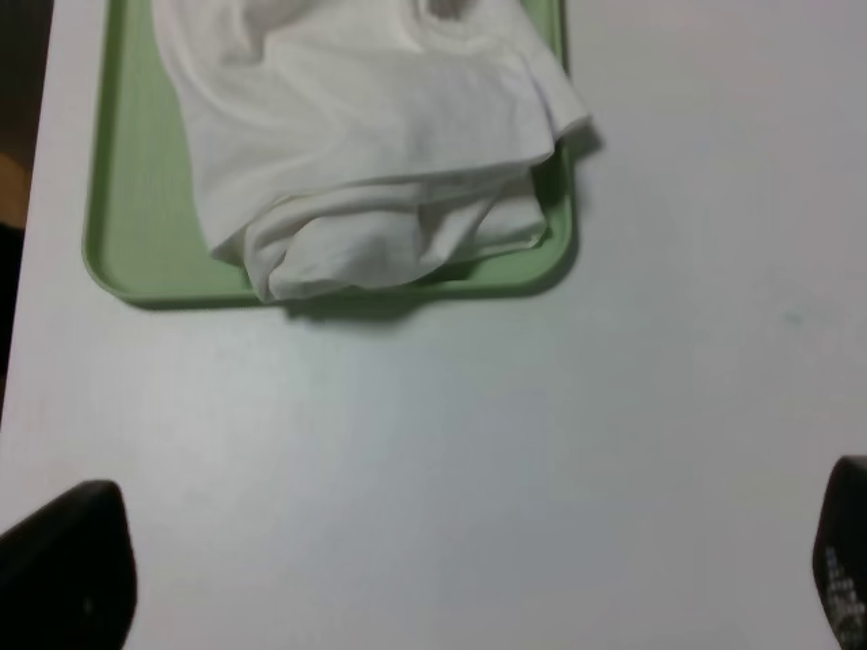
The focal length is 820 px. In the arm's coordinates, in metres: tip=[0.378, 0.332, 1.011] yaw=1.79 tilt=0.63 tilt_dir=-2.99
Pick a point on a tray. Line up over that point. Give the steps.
Tray: pixel (121, 263)
Where the gripper would land: (419, 523)
Offset right in the picture: about -0.160 m
Offset up in the picture: about 0.138 m
Picture right, in the arm's axes = (cos(yaw), sin(yaw)) = (cos(1.79), sin(1.79)) = (-0.217, 0.976)
Picture up, in the arm's axes = (-sin(yaw), cos(yaw)) = (-0.976, -0.217)
Move = offset right * picture right + offset up * picture up = -0.160 * (-0.217, 0.976) + 0.138 * (-0.976, -0.217) = (-0.100, -0.186) m
New position = tip + move = (0.378, 0.332) + (-0.100, -0.186) = (0.278, 0.146) m
Length of the move = sqrt((-0.100)^2 + (-0.186)^2) = 0.211 m
Lined up before moving (within 0.02 m)? 0.211 >= 0.02, so no
